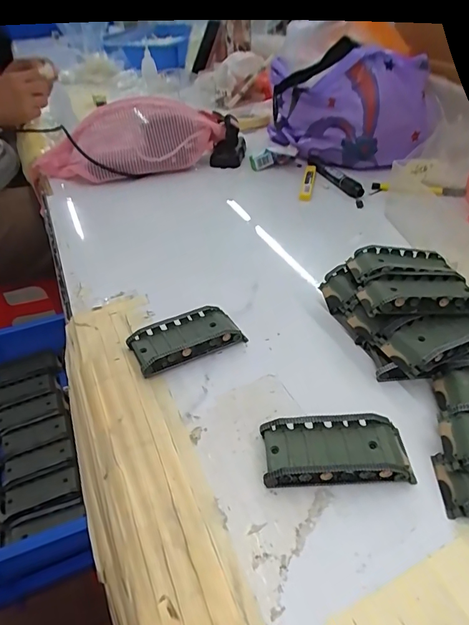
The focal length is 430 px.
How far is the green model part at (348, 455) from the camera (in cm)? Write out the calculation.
Edge pixels: (265, 452), (405, 448)
True size ~ 9.5 cm
Apparent size = sqrt((405 - 265)**2 + (452 - 448)**2) = 140 px
Depth = focal length * true size / apparent size = 430 * 9.5 / 140 = 29.2 cm
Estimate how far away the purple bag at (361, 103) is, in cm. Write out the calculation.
Edge pixels: (273, 109), (435, 110)
True size ~ 24.5 cm
Apparent size = sqrt((435 - 273)**2 + (110 - 109)**2) = 162 px
Depth = focal length * true size / apparent size = 430 * 24.5 / 162 = 65.0 cm
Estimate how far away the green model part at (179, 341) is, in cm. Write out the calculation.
Edge pixels: (135, 357), (233, 321)
True size ~ 9.2 cm
Apparent size = sqrt((233 - 135)**2 + (357 - 321)**2) = 104 px
Depth = focal length * true size / apparent size = 430 * 9.2 / 104 = 38.0 cm
